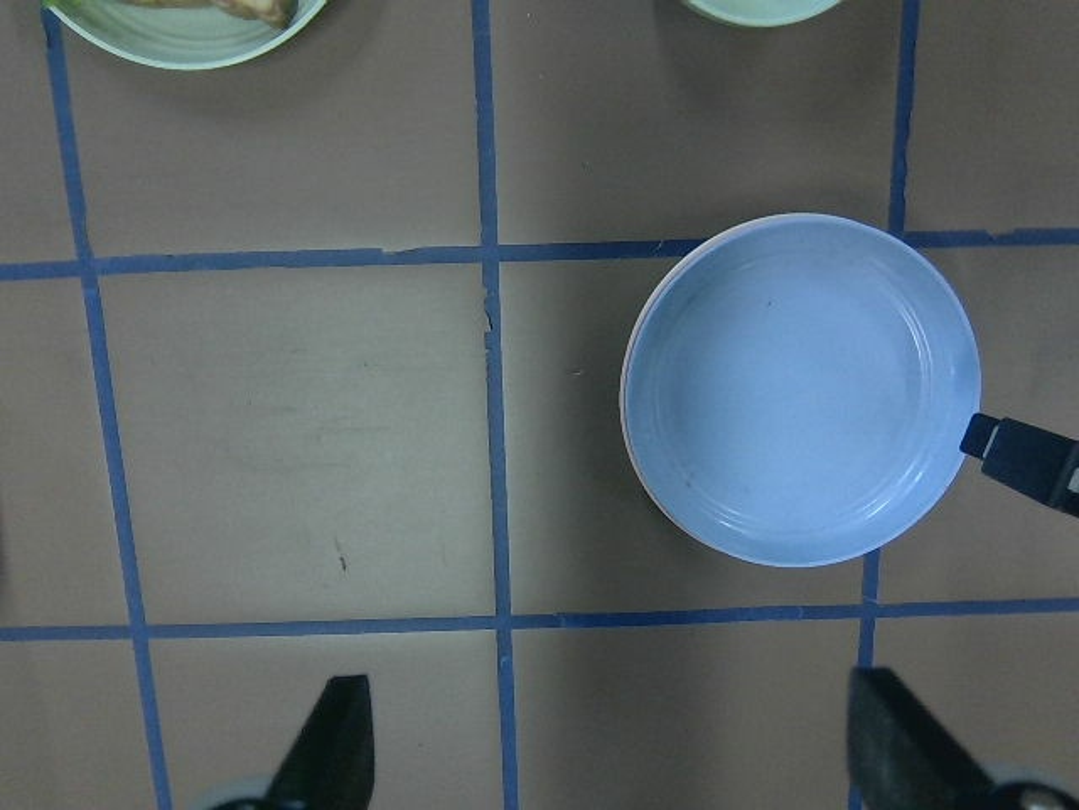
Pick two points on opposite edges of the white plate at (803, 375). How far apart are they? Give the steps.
Real size: about 20.8 cm
Edge pixels: (746, 559), (851, 221)
Apparent size = sqrt((851 - 746)^2 + (559 - 221)^2) = 354 px
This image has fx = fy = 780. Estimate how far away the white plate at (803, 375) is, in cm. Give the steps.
Depth = focal length * real size / apparent size = 780 * 20.8 / 354 = 45.8 cm
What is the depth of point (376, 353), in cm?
48.3
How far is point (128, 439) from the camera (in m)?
0.491
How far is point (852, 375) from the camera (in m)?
0.480
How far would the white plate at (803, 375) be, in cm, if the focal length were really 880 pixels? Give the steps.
Depth = focal length * real size / apparent size = 880 * 20.8 / 354 = 51.7 cm
